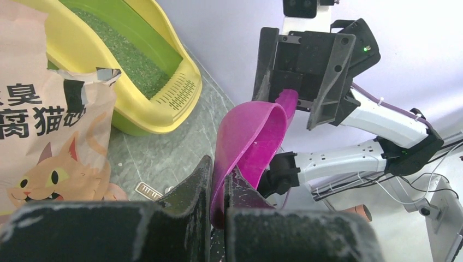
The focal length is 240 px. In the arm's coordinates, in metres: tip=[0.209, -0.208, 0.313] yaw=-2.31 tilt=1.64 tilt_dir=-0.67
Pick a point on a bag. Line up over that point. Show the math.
Bag: pixel (57, 103)
Where the gripper would land: (221, 160)
Error right in the image: about -0.107 m
Error up in the image: about 0.086 m
Image right, in the arm's axes = (cos(yaw), sin(yaw)) = (cos(-2.31), sin(-2.31)) = (-0.674, -0.739)
Image up, in the arm's axes = (-sin(yaw), cos(yaw)) = (0.739, -0.674)
Move = error right * image right + error up * image up = -0.107 * (-0.674, -0.739) + 0.086 * (0.739, -0.674) = (0.136, 0.021) m
Goal = tip + move = (0.209, -0.208) + (0.136, 0.021) = (0.345, -0.187) m
Distance to move = sqrt(0.136^2 + 0.021^2) = 0.138 m
Lined up before moving (within 0.02 m)? 0.138 >= 0.02, so no
